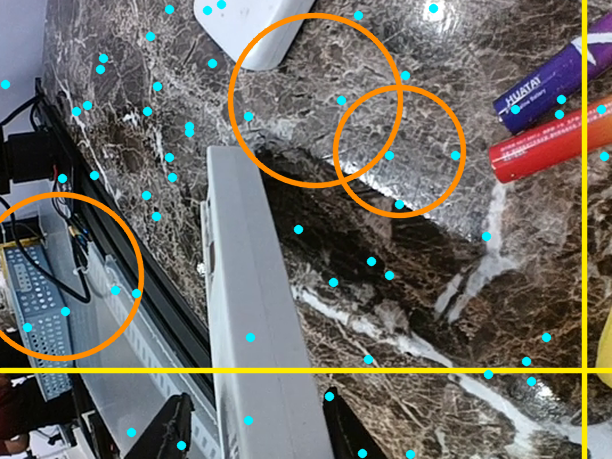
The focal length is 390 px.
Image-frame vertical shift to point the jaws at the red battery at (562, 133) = up
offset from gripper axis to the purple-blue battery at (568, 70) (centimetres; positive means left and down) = [-6.9, -8.9]
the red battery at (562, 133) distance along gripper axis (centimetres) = 0.7
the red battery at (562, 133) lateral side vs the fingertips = right
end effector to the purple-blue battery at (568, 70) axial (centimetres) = 0.9
